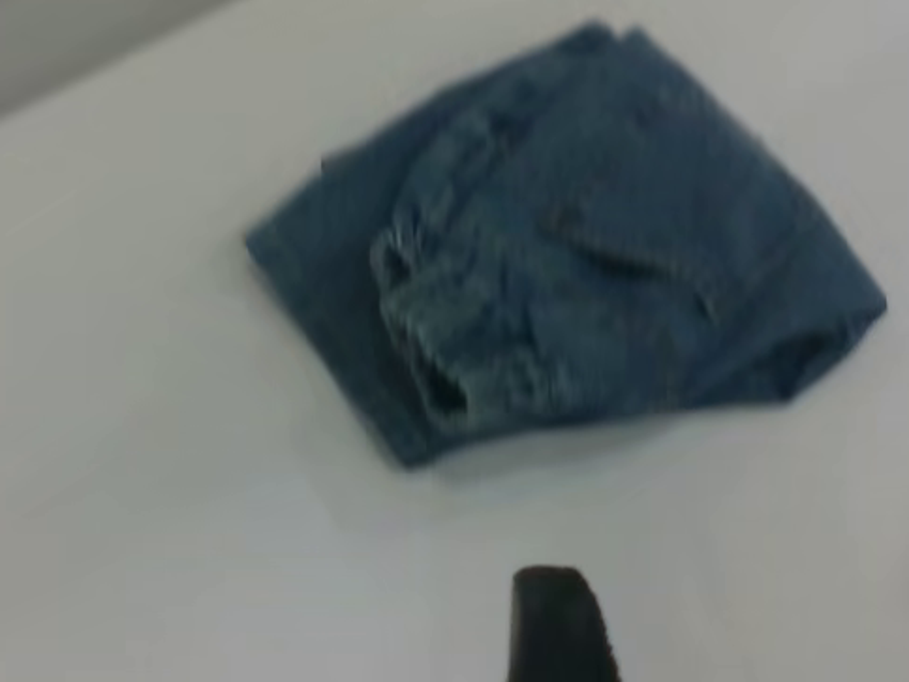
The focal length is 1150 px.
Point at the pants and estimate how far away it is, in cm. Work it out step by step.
Pixel: (592, 235)
Opposite edges: (367, 417), (757, 143)
Span in pixels = √((757 - 367)² + (417 - 143)²) = 477 px
Real span ≈ 25.7 cm
Depth = focal length · real span / span in pixels = 1150 · 25.7 / 477 = 62.0 cm
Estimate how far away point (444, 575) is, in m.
0.576
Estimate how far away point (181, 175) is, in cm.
68.3
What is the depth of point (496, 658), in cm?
55.8
